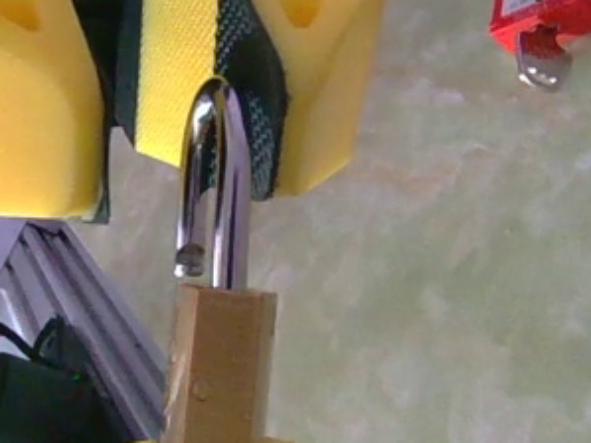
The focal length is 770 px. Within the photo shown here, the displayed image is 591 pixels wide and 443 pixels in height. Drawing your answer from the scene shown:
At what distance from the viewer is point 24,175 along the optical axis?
0.251 feet

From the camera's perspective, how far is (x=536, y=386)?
264mm

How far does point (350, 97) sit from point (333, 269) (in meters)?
0.28

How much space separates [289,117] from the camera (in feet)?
0.26

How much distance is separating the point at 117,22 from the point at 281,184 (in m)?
0.06

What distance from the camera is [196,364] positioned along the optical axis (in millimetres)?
75

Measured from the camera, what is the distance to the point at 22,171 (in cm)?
7.6

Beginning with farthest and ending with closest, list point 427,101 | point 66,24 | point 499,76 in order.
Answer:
point 427,101, point 499,76, point 66,24

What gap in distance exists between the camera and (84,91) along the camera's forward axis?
70mm

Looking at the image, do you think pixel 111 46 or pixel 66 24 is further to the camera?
pixel 111 46

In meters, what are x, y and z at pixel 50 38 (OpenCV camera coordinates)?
(-0.023, -0.017, 0.069)

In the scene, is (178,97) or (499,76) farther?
(499,76)

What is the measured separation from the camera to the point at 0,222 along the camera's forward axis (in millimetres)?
750

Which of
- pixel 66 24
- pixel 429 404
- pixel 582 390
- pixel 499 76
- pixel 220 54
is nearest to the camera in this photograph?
pixel 66 24

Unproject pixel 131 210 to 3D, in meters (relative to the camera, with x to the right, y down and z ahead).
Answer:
(-0.124, -0.008, 0.572)

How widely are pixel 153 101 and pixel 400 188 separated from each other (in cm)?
24.3

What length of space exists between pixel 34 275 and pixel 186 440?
2.118ft

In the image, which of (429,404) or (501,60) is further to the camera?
(501,60)

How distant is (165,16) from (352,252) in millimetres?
259

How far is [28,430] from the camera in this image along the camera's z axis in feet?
1.48

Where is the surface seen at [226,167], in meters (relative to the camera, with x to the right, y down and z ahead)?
(-0.007, -0.006, 0.081)

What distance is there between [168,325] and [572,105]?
0.26m

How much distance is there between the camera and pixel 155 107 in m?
0.12
